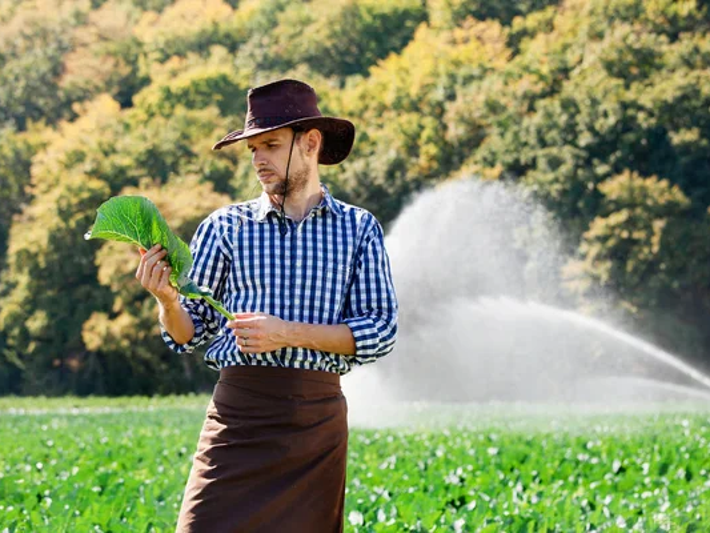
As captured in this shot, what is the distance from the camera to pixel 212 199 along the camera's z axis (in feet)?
143

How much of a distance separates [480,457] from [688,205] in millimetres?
24724

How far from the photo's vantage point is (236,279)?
3.80 meters

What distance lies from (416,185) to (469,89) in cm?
382

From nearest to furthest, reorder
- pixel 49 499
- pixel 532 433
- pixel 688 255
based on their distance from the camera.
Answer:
pixel 49 499
pixel 532 433
pixel 688 255

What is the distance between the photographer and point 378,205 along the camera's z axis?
40494 mm

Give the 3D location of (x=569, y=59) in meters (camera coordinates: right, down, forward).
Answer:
(6.31, -6.10, 39.68)

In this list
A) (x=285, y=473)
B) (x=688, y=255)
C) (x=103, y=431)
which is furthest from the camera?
(x=688, y=255)

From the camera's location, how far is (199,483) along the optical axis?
11.8 feet

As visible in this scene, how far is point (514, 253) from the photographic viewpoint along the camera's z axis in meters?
37.6

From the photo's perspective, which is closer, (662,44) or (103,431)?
(103,431)

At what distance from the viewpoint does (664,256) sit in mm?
33782

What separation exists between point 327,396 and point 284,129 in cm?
76

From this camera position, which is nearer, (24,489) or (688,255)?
(24,489)

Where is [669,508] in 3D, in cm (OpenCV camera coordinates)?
(149, 115, 639)

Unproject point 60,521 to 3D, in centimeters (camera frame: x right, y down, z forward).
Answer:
(-126, 110, 582)

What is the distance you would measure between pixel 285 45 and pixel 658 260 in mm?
36489

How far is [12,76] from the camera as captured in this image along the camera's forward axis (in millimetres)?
68029

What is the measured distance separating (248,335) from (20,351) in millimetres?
45744

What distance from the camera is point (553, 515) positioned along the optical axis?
6.15m

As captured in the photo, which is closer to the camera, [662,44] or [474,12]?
[662,44]

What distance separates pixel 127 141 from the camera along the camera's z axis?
5064 cm

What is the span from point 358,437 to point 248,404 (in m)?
10.6
